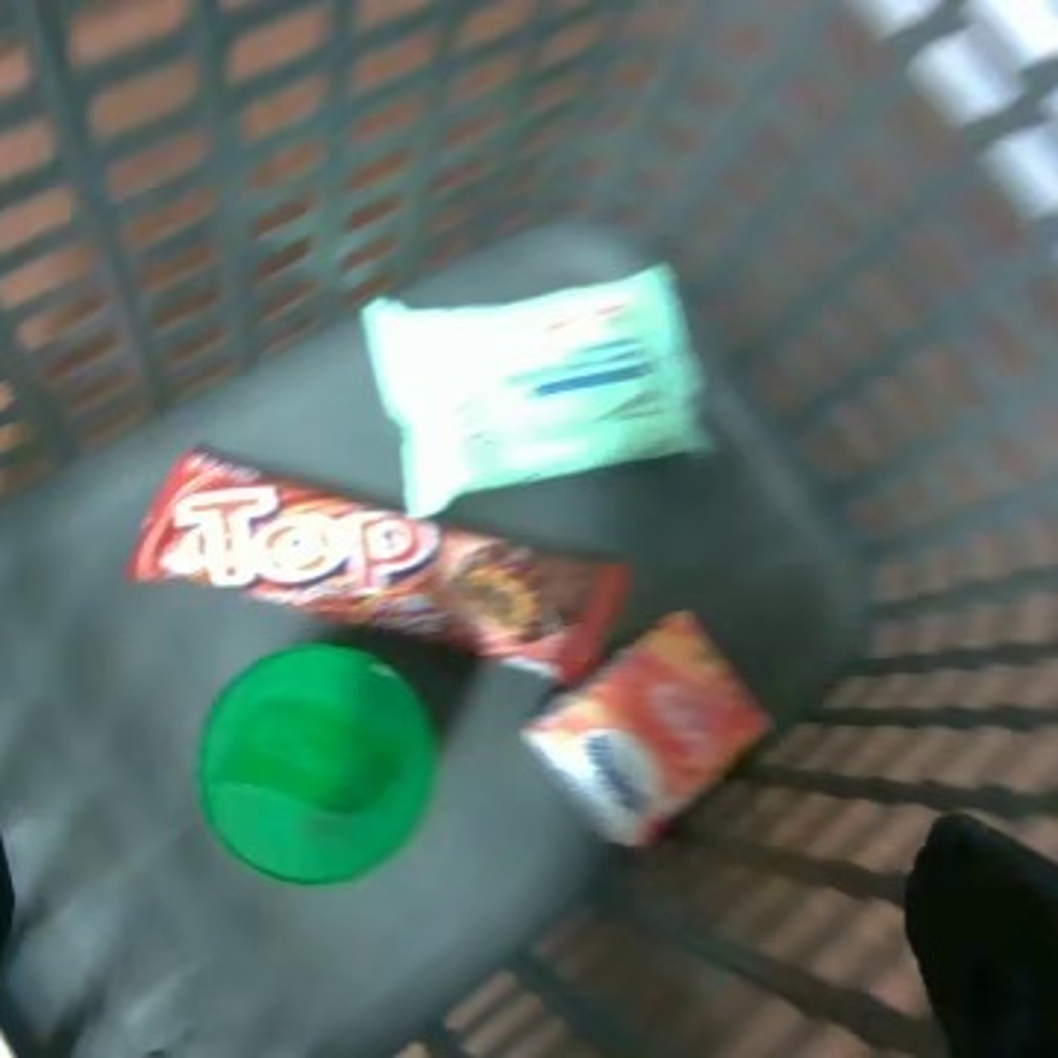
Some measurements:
<question>For the teal packet at (542,386) to end up at the green round lid, does it shift right or left?
A. right
B. left</question>
<answer>B. left</answer>
<question>Which way must the small orange packet at (645,733) move to reach the green round lid, left or right?
A. right
B. left</question>
<answer>B. left</answer>
<question>Would the small orange packet at (645,733) be too wide to fit between fingers spread 10cm apart?
A. No
B. Yes</question>
<answer>A. No</answer>
<question>So the gripper opens to 8cm. Is the green round lid narrow enough for it?
A. Yes
B. No</question>
<answer>A. Yes</answer>
<question>To drag the green round lid across to the teal packet at (542,386), does it go up or down in the image?
A. down
B. up</question>
<answer>B. up</answer>
